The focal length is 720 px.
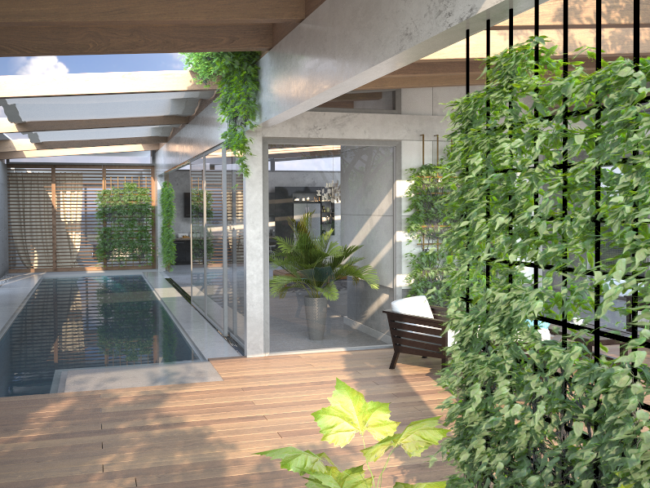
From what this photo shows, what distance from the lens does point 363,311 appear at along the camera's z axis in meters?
9.21

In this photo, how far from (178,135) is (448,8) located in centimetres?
1228

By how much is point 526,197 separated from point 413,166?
6.18m

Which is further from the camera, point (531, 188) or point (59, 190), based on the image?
point (59, 190)

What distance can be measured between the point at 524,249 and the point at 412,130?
6.19 metres

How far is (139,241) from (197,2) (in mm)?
16105

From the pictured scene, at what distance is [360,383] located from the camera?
7.42 m

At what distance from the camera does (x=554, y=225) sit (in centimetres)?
292

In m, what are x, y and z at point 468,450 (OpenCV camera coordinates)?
(0.71, 1.02, 3.64)

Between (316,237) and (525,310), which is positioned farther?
(316,237)

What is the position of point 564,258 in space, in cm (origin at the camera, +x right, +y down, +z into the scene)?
(97, 6, 296)

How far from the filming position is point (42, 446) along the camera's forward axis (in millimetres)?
5488

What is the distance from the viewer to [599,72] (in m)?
2.57

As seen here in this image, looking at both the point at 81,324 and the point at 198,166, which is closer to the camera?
the point at 81,324

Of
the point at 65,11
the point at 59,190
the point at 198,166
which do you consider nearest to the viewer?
the point at 65,11

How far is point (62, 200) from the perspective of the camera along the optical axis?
20714 mm

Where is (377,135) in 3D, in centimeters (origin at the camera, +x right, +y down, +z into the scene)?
(66, -137, 908)

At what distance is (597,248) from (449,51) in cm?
452

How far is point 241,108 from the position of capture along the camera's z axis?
7.74m

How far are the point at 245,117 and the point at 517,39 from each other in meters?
2.96

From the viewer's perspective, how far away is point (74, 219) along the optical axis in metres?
21.3

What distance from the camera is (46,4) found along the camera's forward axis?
5514 mm

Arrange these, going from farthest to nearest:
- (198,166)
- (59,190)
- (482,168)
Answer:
(59,190), (198,166), (482,168)
